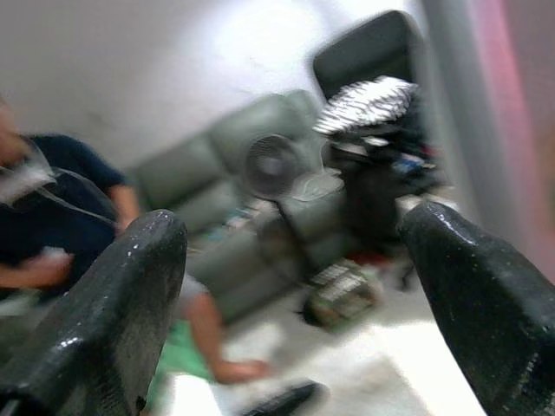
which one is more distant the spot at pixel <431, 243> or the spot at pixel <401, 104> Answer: The spot at pixel <401, 104>
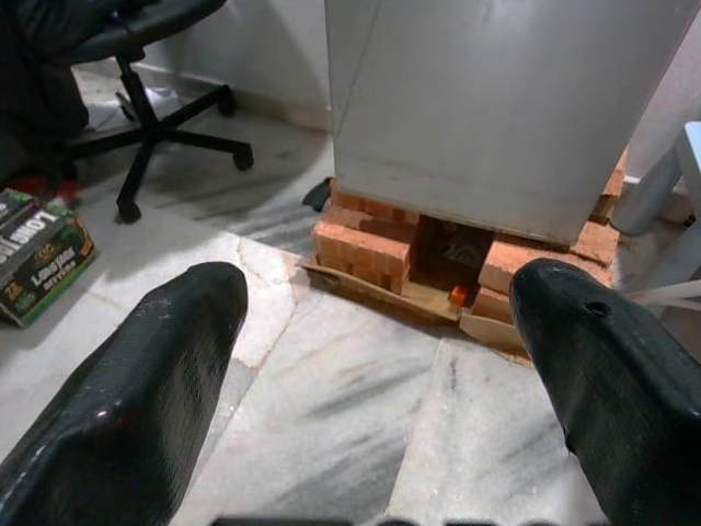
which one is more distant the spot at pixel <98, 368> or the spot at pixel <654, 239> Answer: The spot at pixel <654, 239>
